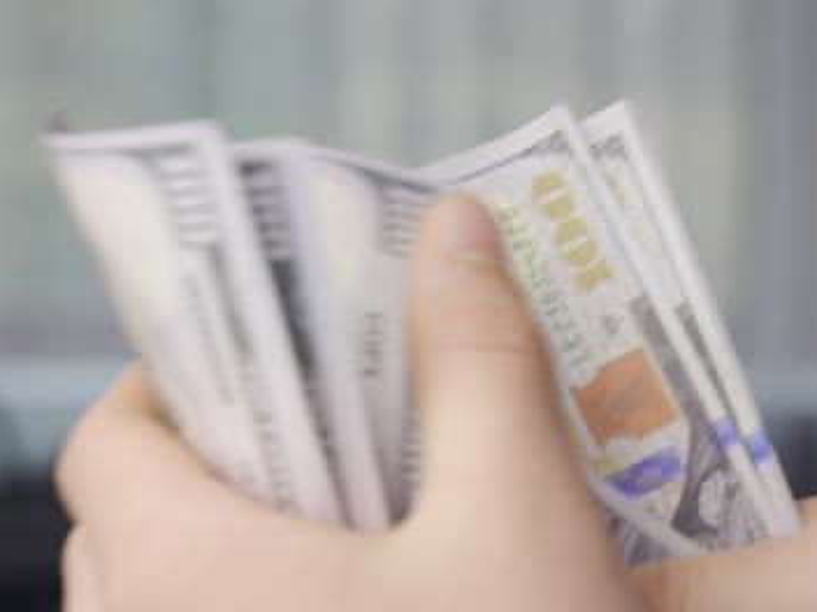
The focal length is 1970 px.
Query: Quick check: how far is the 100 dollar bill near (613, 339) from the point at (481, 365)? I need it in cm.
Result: 9.0 cm
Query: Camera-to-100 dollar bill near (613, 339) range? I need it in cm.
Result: 38.6 cm
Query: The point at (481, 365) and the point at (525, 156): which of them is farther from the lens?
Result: the point at (525, 156)
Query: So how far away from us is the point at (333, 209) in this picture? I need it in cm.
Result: 32.7 cm
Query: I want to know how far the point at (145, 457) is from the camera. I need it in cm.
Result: 31.7 cm
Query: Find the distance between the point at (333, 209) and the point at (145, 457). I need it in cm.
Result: 5.1 cm
